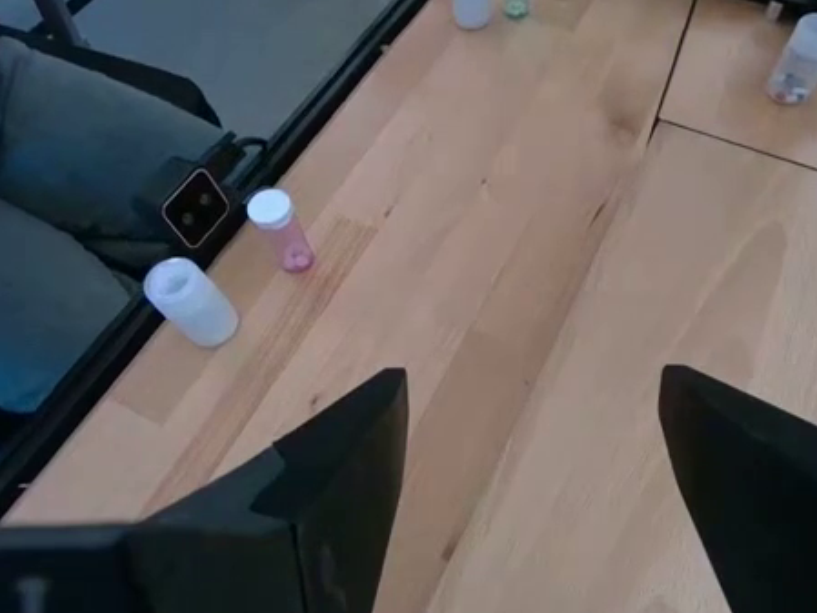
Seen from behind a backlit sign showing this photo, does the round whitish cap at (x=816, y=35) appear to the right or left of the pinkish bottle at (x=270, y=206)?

Left.

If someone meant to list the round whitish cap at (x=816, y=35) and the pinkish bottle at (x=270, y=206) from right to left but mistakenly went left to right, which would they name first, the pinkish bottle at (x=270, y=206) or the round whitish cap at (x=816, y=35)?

The pinkish bottle.

